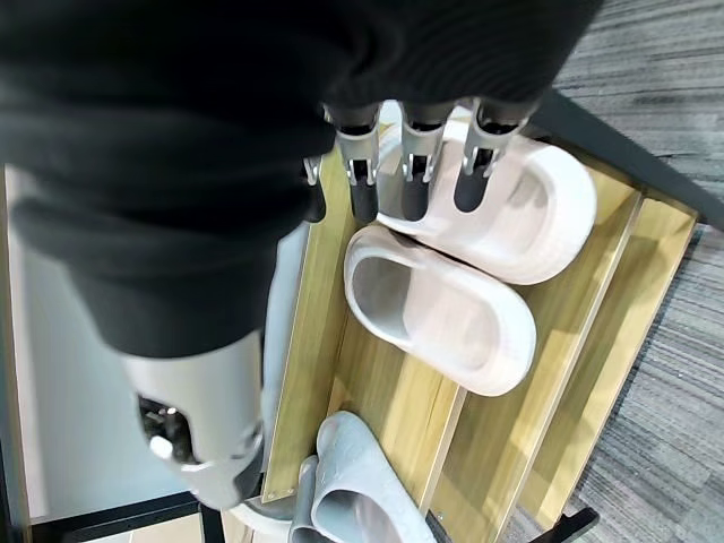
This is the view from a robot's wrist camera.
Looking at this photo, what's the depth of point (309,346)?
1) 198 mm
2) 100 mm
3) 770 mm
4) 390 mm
4)
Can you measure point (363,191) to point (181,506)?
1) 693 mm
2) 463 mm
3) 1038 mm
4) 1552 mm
2)
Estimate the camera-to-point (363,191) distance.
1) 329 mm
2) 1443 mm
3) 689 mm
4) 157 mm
4)
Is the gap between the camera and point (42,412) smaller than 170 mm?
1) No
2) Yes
1)
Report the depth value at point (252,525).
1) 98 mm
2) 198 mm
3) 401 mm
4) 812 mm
3)
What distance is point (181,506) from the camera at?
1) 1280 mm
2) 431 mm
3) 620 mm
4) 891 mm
2)
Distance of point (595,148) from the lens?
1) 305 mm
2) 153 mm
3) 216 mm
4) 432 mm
3)
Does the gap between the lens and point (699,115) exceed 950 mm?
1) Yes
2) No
2)
